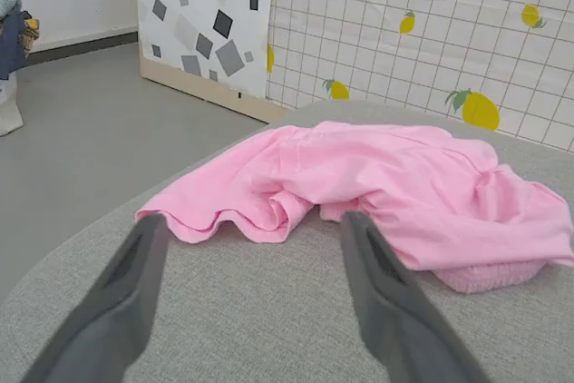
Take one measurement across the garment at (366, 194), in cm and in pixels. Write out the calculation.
Actual size ≈ 25.6 cm
Opposite edges: (203, 165), (572, 232)
Apparent size = √((572 - 203)² + (232 - 165)²) = 375 px
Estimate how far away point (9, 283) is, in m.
0.782
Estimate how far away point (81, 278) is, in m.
0.307
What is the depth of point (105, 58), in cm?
181.8
